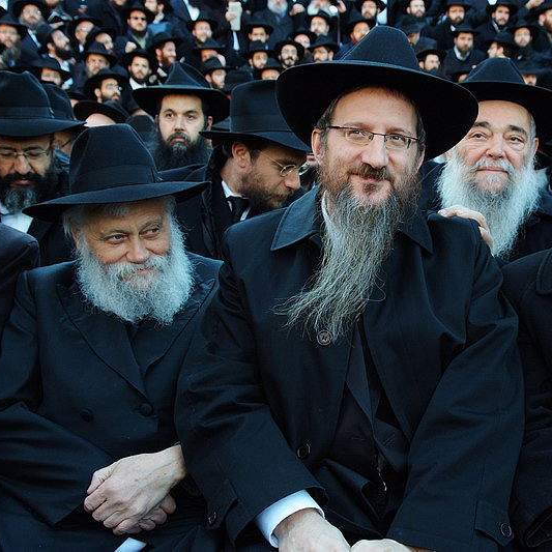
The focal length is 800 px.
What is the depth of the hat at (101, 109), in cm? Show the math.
Opposite edges: (73, 109), (126, 113)
True span ≈ 29.9 cm
Span in the image = √((126 − 73)² + (113 − 109)²) = 53 px
Distance = focal length × true span ÷ span in the image = 800 × 29.9 ÷ 53 = 451.3 cm
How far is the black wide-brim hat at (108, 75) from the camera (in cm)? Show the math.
Opposite edges: (84, 89), (130, 89)
True span ≈ 32.4 cm
Span in the image = 130 − 84 = 46 px
Distance = focal length × true span ÷ span in the image = 800 × 32.4 ÷ 46 = 563.5 cm
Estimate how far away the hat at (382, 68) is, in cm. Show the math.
Opposite edges: (277, 82), (478, 108)
True span ≈ 34.2 cm
Span in the image = √((478 − 277)² + (108 − 82)²) = 203 px
Distance = focal length × true span ÷ span in the image = 800 × 34.2 ÷ 203 = 134.8 cm
